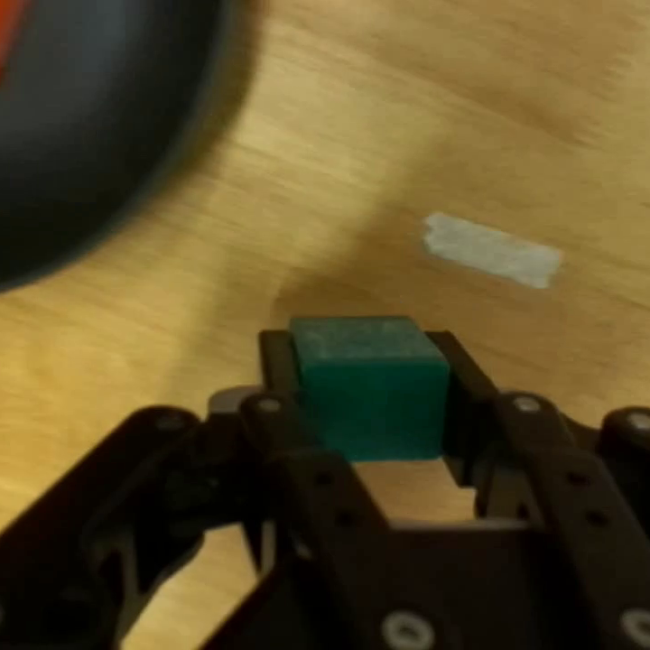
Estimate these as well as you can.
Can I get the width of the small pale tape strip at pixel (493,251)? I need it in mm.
~13 millimeters

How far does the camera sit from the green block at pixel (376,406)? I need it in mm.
~147 millimeters

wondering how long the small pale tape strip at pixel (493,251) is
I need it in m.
~0.042 meters

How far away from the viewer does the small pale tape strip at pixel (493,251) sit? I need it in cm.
~20.2 centimeters

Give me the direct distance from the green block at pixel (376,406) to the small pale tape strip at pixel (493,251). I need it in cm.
~8.3 centimeters

